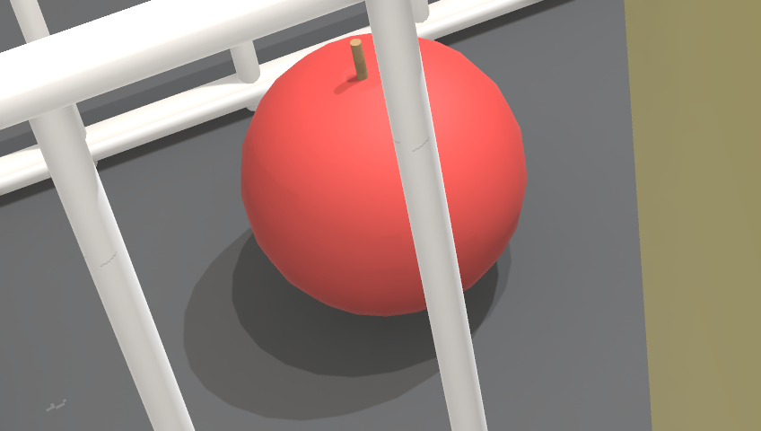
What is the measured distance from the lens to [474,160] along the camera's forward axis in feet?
1.27

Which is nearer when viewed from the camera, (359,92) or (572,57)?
(359,92)

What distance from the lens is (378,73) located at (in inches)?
15.47

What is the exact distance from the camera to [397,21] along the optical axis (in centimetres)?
24.7

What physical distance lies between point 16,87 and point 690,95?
0.291ft

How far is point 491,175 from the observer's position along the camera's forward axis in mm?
391

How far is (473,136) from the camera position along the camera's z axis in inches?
15.33

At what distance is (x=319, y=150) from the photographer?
0.39 meters

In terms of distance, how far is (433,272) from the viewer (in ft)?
0.94

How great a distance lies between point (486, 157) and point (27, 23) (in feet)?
0.42

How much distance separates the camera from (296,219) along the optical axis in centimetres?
39.0

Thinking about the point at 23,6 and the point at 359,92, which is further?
the point at 23,6

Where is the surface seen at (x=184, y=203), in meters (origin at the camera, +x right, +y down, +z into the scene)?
(-0.052, -0.003, 0.463)

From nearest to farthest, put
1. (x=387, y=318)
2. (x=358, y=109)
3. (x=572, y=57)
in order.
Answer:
(x=358, y=109), (x=387, y=318), (x=572, y=57)

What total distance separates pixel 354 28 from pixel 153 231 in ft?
0.29

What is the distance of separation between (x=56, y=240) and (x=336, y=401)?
9.8cm

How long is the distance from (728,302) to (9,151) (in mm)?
290

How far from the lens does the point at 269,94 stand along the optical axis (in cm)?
40.6

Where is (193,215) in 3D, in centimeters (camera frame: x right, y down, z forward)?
(-4.9, 0.0, 46.0)

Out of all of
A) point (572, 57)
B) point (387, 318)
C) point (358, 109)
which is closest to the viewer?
point (358, 109)

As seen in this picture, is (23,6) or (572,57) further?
(572,57)

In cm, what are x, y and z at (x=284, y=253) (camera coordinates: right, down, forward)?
(-2.2, 0.9, 39.8)

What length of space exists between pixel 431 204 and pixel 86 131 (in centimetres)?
21.7
